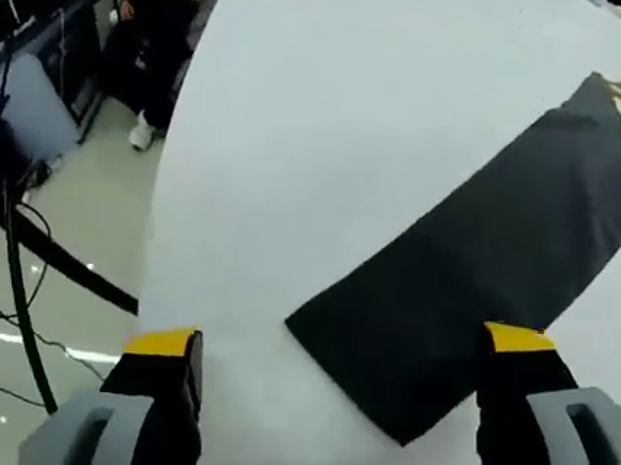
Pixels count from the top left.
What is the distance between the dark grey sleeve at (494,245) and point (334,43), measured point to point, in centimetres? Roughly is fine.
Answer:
Roughly 27 centimetres.
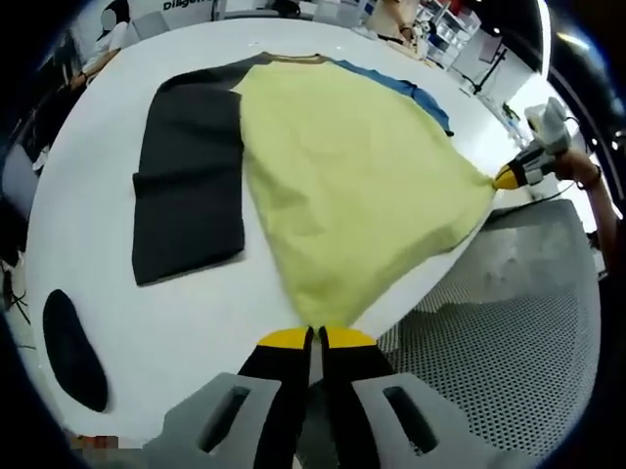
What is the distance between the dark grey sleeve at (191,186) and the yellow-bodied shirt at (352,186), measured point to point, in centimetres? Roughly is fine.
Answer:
Roughly 13 centimetres.
